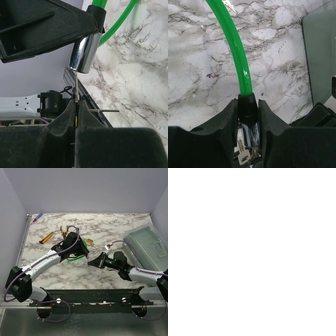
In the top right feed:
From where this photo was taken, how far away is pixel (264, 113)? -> Pixel (264, 113) has a depth from the camera of 0.103 meters.
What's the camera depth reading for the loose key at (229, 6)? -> The loose key at (229, 6) sits 0.259 meters from the camera.
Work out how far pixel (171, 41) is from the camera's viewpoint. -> The range from the camera to pixel (171, 41) is 0.217 meters.
